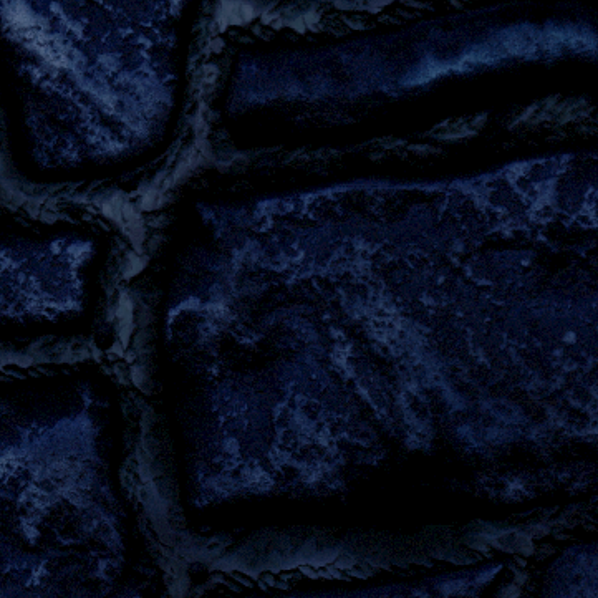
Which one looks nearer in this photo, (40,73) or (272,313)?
(272,313)

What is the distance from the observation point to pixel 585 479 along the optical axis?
0.74 metres

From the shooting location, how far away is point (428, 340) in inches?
31.3

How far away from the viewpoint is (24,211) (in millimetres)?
939

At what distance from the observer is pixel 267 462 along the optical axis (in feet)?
2.81

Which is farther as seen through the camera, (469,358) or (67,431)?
(67,431)

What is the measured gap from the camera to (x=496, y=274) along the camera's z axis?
77 cm

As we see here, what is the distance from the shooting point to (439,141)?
785 millimetres

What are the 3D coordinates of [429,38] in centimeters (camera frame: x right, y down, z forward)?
(20, -40, 79)

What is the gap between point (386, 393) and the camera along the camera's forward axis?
81 cm

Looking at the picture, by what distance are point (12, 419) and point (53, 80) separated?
0.55 m

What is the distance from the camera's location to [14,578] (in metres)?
0.96

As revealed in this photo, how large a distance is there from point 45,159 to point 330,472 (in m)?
0.67

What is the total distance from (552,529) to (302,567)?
395 mm

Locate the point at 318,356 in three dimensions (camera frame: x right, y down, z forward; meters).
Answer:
(0.04, 0.09, 0.83)

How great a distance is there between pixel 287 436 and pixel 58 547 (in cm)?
42

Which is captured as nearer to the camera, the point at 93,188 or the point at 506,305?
the point at 506,305

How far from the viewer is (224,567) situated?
0.88m

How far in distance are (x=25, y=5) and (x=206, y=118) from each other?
0.34 metres

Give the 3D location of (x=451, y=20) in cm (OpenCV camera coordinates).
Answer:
(23, -42, 78)

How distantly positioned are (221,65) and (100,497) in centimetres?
71
